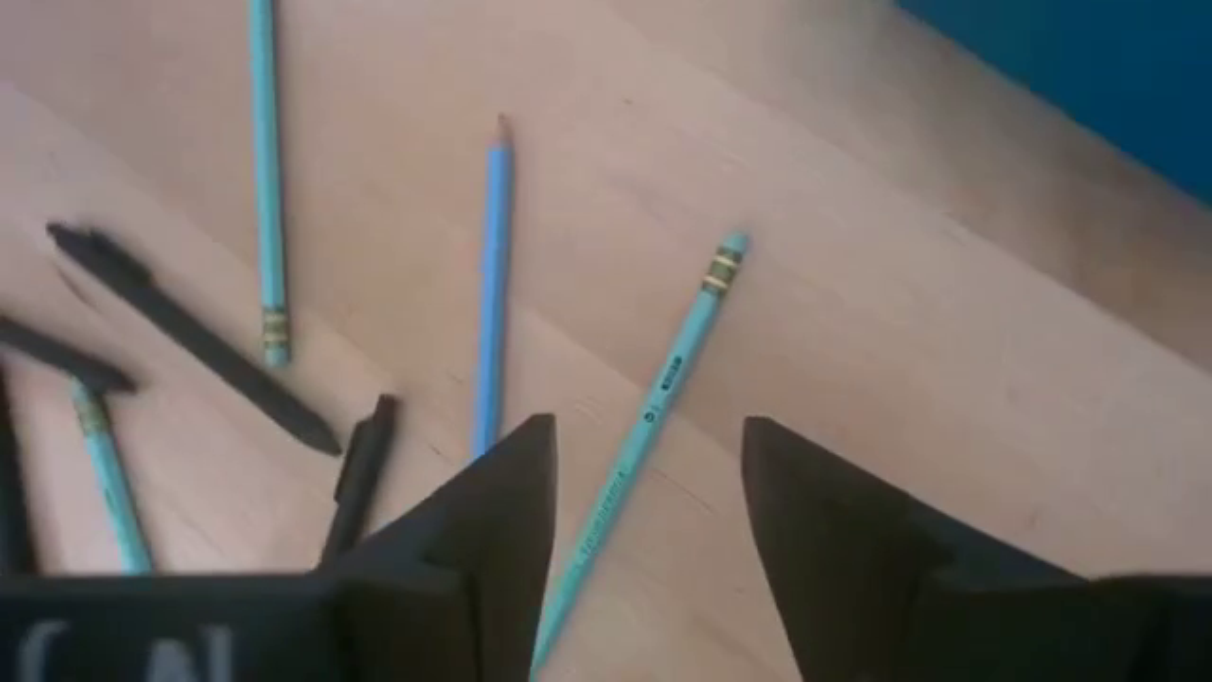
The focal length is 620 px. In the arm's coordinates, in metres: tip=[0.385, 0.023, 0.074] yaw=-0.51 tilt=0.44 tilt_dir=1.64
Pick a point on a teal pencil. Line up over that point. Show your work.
Teal pencil: pixel (667, 387)
Going straight down, the gripper lands at: (708, 399)
Offset right in the picture: about -0.012 m
Offset up in the picture: about 0.003 m
Picture right, in the arm's axes = (cos(yaw), sin(yaw)) = (cos(-0.51), sin(-0.51)) = (0.873, -0.488)
Picture up, in the arm's axes = (-sin(yaw), cos(yaw)) = (0.488, 0.873)
Move = offset right * picture right + offset up * picture up = -0.012 * (0.873, -0.488) + 0.003 * (0.488, 0.873) = (-0.009, 0.008) m
Goal = tip + move = (0.385, 0.023) + (-0.009, 0.008) = (0.376, 0.031) m
Distance to move = sqrt((-0.009)^2 + 0.008^2) = 0.012 m
Lined up before the move (within 0.02 m)? 0.012 < 0.02, so yes
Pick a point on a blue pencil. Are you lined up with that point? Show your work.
Blue pencil: pixel (491, 285)
Going straight down, the gripper lands at: (708, 399)
Offset right in the picture: about -0.069 m
Offset up in the picture: about 0.036 m
Picture right, in the arm's axes = (cos(yaw), sin(yaw)) = (cos(-0.51), sin(-0.51)) = (0.873, -0.488)
Picture up, in the arm's axes = (-sin(yaw), cos(yaw)) = (0.488, 0.873)
Move = offset right * picture right + offset up * picture up = -0.069 * (0.873, -0.488) + 0.036 * (0.488, 0.873) = (-0.043, 0.065) m
Goal = tip + move = (0.385, 0.023) + (-0.043, 0.065) = (0.342, 0.088) m
Distance to move = sqrt((-0.043)^2 + 0.065^2) = 0.078 m
Lined up (within 0.02 m)? 0.078 >= 0.02, so no
